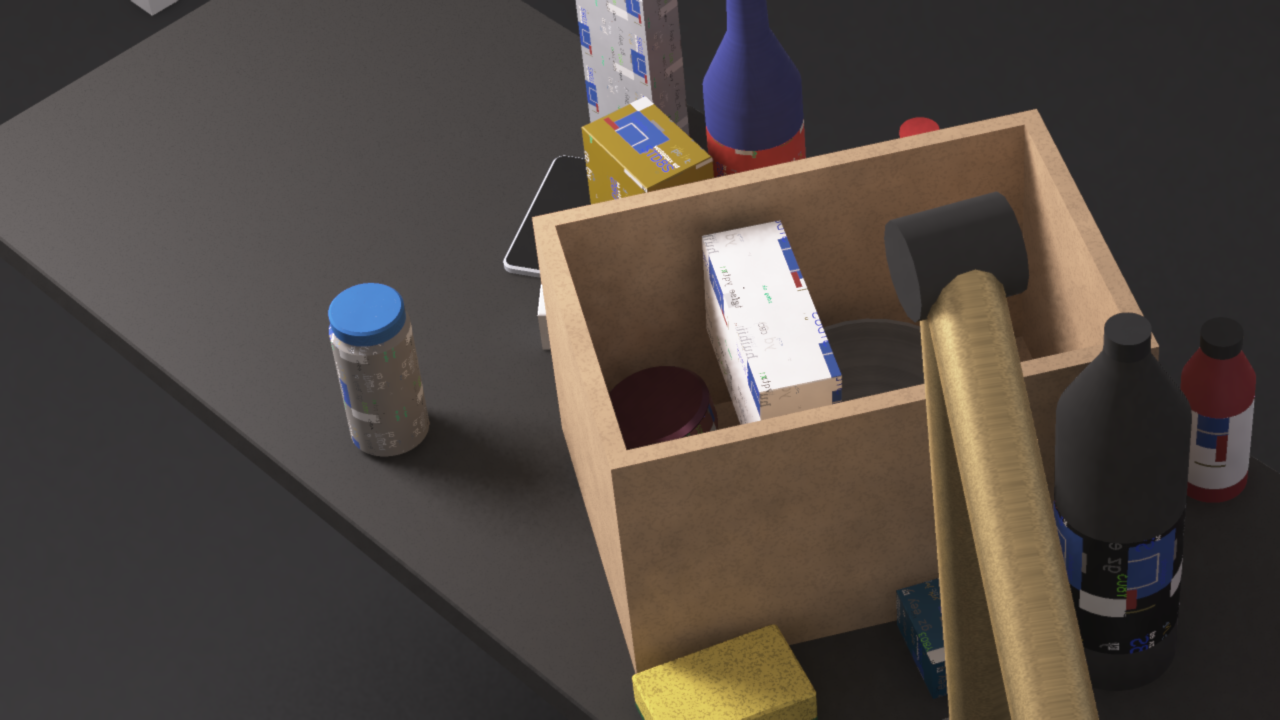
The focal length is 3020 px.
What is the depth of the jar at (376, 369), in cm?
223.7
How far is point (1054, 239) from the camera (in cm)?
219.3
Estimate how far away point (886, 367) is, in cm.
227.3
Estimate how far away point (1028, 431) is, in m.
1.650
